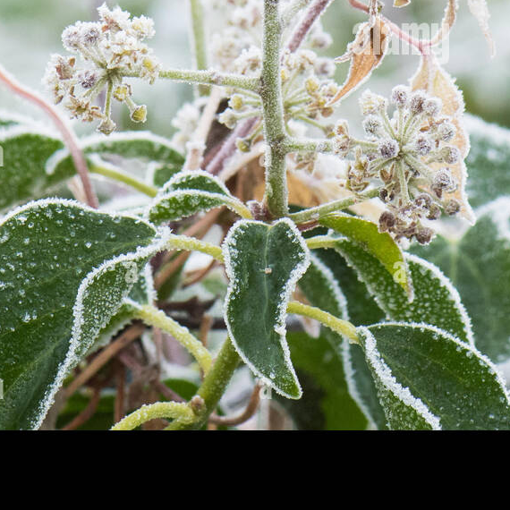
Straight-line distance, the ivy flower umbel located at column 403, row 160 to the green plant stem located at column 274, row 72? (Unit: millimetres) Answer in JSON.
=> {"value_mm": 35}
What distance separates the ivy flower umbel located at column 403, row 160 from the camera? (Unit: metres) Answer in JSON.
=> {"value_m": 0.332}
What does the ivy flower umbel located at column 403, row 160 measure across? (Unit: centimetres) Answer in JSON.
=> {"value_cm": 3.3}
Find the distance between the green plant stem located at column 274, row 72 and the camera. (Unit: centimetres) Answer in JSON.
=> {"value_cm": 33.6}
